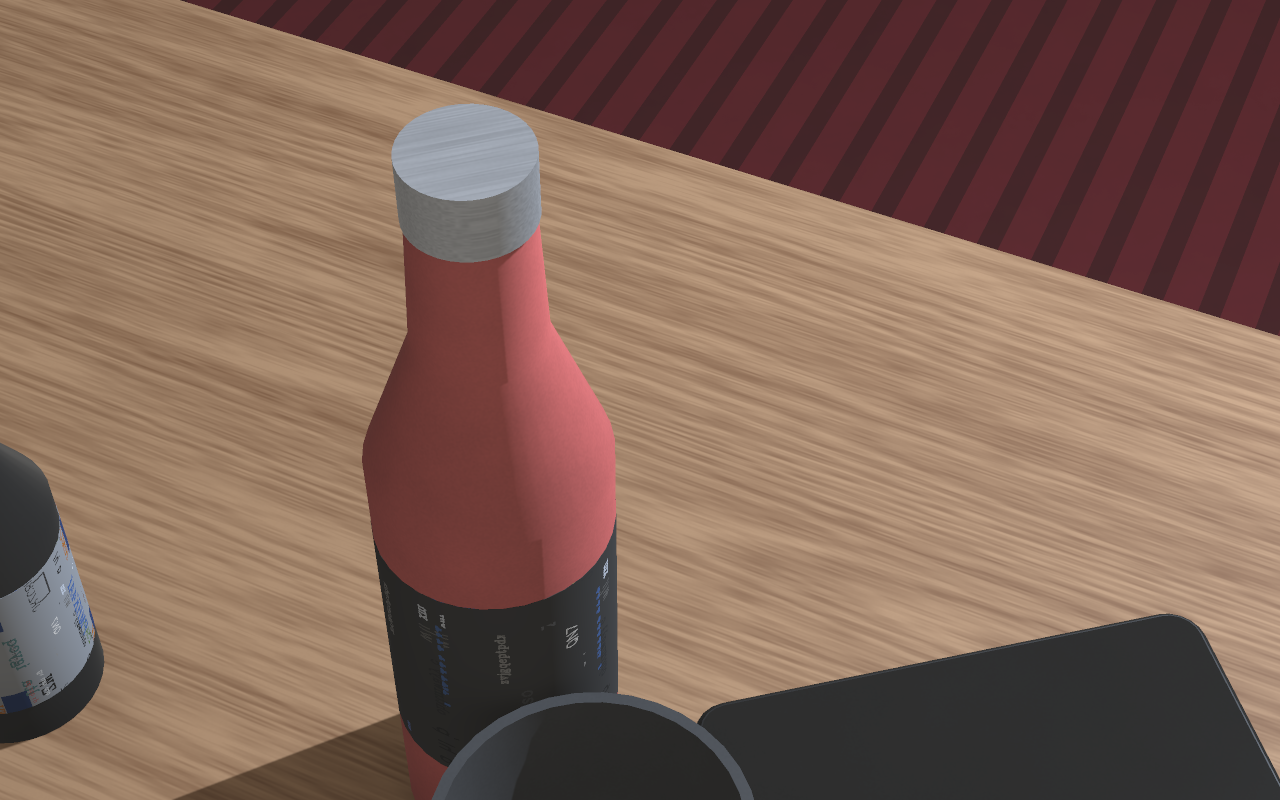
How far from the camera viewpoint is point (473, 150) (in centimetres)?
42.3

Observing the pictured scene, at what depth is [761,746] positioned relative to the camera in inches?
23.16

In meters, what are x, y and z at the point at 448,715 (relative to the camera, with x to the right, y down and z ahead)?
(-0.049, 0.080, 0.527)

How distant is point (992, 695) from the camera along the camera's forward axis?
600 millimetres

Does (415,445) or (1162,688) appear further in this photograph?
(1162,688)

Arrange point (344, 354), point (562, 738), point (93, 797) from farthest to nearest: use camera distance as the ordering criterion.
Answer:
1. point (344, 354)
2. point (93, 797)
3. point (562, 738)

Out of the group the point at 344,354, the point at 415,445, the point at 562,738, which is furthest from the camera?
the point at 344,354

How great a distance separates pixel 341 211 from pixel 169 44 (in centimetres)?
12.3

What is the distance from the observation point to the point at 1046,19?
224.3cm

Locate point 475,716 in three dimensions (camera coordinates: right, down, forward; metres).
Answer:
(-0.041, 0.080, 0.523)

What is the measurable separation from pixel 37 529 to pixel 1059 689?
291mm

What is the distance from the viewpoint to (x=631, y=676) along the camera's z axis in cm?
61.4

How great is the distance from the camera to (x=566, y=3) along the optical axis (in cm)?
226.1

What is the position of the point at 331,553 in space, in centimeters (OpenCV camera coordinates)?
(-9.6, 4.8, 64.5)

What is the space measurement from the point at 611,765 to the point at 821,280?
0.25 m

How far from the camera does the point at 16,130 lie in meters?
0.78

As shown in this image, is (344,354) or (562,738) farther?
(344,354)

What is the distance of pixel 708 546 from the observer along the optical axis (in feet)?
2.12

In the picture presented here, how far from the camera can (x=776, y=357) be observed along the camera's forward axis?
0.70 metres

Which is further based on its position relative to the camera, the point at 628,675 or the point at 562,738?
the point at 628,675

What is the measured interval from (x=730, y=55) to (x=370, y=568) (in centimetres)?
162.5

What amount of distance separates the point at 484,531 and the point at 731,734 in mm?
151
